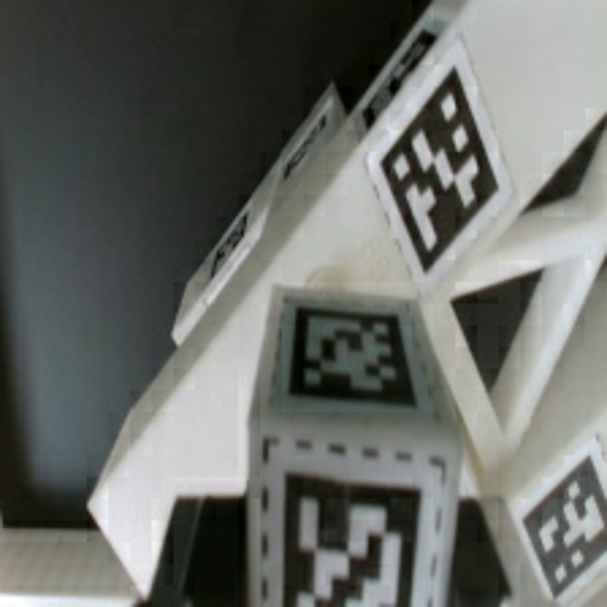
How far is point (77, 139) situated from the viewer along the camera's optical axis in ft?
0.67

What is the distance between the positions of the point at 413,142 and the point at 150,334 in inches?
6.57

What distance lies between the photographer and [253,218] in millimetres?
178

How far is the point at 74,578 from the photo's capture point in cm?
24.0

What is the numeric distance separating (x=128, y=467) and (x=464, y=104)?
105 mm

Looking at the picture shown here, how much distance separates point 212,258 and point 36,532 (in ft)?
0.51

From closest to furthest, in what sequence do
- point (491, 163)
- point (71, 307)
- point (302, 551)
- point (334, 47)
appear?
point (302, 551)
point (491, 163)
point (334, 47)
point (71, 307)

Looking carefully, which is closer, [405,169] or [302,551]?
[302,551]

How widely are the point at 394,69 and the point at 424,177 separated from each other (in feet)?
0.08

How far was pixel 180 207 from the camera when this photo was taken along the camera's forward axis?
20.8cm

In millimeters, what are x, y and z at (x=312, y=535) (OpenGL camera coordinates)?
(1, -19, -62)

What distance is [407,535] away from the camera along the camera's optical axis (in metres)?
0.06

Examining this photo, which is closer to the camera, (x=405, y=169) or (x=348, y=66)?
(x=405, y=169)

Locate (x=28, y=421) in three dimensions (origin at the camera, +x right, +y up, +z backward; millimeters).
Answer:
(-155, -38, -238)

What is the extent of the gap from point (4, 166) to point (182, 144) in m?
0.09

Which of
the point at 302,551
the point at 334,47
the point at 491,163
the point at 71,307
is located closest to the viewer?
the point at 302,551

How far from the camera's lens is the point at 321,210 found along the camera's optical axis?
0.10 m

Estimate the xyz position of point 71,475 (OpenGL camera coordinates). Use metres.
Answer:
(-0.134, -0.057, -0.245)

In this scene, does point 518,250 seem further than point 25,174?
No

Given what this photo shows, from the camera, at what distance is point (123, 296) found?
0.22 m

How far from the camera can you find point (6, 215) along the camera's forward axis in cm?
21.2

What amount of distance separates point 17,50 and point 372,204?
0.595ft

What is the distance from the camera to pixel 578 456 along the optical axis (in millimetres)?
115
